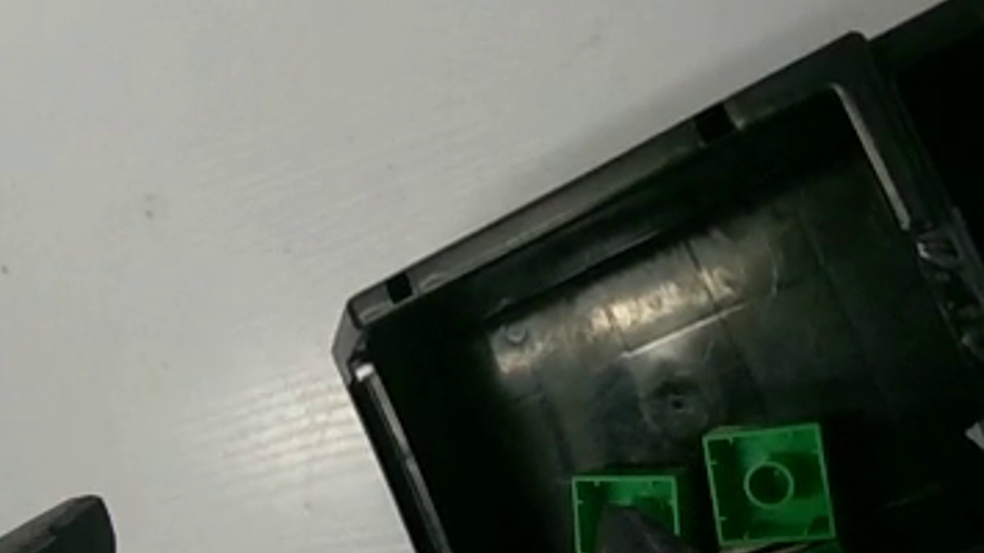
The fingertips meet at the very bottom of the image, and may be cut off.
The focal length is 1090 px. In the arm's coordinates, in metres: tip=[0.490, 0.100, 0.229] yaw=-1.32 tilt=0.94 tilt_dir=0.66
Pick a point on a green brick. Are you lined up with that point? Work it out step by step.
Green brick: pixel (767, 468)
Where the gripper would land if lowered vertically: (700, 432)
Error right in the picture ≈ 0.023 m
Error up in the picture ≈ -0.009 m
Picture right, in the arm's axes = (cos(yaw), sin(yaw)) = (cos(-1.32), sin(-1.32)) = (0.248, -0.969)
Picture up, in the arm's axes = (-sin(yaw), cos(yaw)) = (0.969, 0.248)
Move = error right × picture right + error up × picture up = 0.023 × (0.248, -0.969) + (-0.009) × (0.969, 0.248) = (-0.003, -0.025) m
Target = tip + move = (0.490, 0.100) + (-0.003, -0.025) = (0.487, 0.075) m
Length of the move = √((-0.003)² + (-0.025)²) = 0.025 m
Lined up (within 0.02 m)? 0.025 ≥ 0.02, so no
